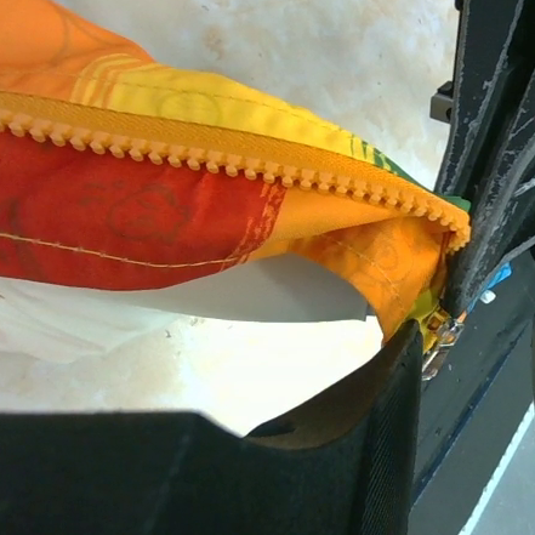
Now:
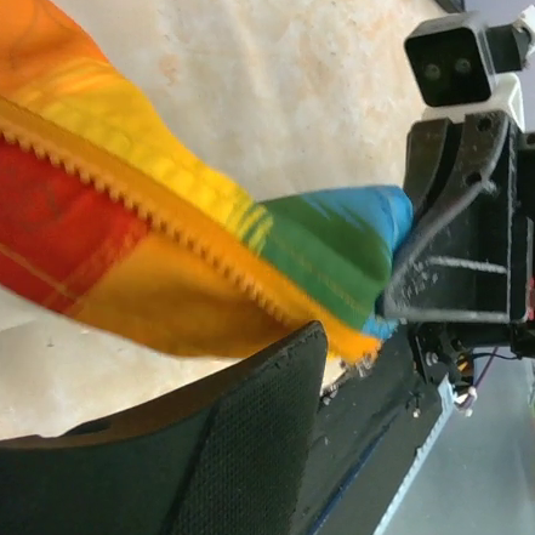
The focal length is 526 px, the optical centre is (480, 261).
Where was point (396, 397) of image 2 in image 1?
[521, 312]
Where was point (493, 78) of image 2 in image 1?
out of view
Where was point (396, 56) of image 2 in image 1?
out of view
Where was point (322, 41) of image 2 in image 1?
out of view
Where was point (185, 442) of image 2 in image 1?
on the gripper
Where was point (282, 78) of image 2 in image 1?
[340, 8]
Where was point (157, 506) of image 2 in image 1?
on the gripper
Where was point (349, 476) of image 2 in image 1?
[479, 395]
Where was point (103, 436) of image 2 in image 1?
on the gripper
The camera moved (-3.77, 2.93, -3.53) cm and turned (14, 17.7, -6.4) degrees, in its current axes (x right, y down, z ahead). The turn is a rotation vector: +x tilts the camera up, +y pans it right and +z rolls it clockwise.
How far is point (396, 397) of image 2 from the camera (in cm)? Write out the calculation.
Match in image 1: (521, 312)
Lens distortion: small
With the camera's turn undone = (521, 312) rotated by (-14, -17.7, 6.4) degrees = (339, 447)
Shift in x = 339 - 396 = -57 px
Pixels from centre = 339 - 480 = -141 px
Depth = (focal length * move right - pixels from centre * move ahead) / shift = (526 * (-3.77) - (-141) * (-3.53)) / (-57) = (-1983.02 - 497.73) / (-57) = -2480.75 / (-57) = 43.5 cm
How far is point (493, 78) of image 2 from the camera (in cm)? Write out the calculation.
Match in image 1: out of view, so can't triangulate
Depth ≈ 27.7 cm
